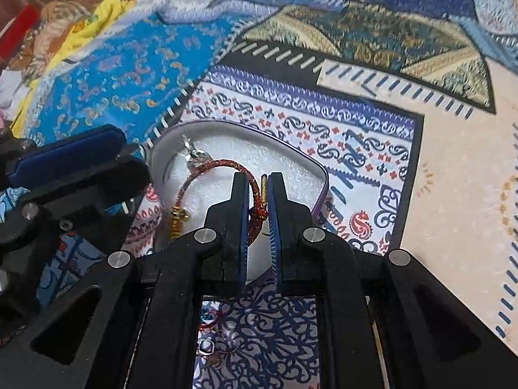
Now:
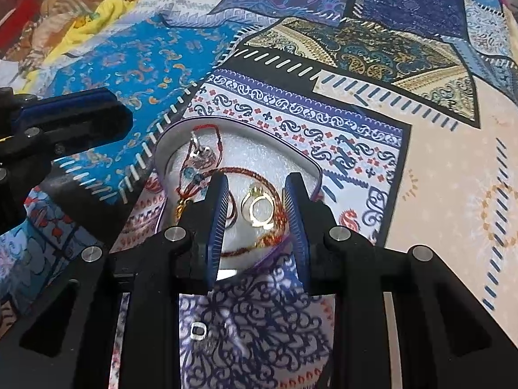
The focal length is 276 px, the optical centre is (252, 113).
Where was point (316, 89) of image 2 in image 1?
[320, 81]
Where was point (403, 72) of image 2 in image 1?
[412, 57]
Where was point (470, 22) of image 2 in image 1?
[477, 1]
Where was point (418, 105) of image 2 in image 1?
[430, 92]
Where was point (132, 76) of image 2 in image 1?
[129, 79]
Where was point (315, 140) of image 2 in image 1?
[322, 137]
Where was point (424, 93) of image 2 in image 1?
[435, 79]
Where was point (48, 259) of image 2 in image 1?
[54, 273]
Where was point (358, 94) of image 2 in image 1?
[365, 84]
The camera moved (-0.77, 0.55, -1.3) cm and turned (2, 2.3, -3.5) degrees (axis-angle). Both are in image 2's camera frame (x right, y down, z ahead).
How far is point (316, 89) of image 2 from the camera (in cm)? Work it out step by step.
Same point in image 1: (320, 81)
Lens distortion: small
Without the rotation = (320, 81) rotated by (-2, -2.3, 3.5) degrees = (310, 95)
Shift in x = 310 - 316 = -6 px, too small to triangulate
Depth by eye ~ 21.8 cm
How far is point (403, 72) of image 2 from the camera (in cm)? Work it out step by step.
Same point in image 1: (412, 57)
Lens distortion: too large to triangulate
Depth by eye ~ 22.1 cm
